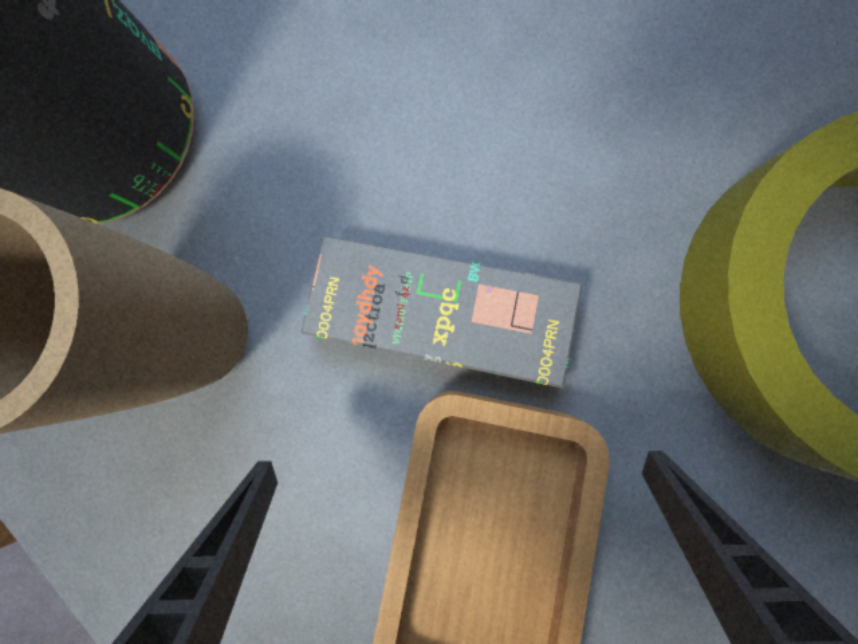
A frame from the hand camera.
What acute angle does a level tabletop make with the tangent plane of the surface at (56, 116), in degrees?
about 90°
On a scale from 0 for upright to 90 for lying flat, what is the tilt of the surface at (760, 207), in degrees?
about 90°
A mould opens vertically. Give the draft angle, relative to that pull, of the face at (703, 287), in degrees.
about 0°
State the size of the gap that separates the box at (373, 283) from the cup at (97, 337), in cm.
about 2.1 centimeters
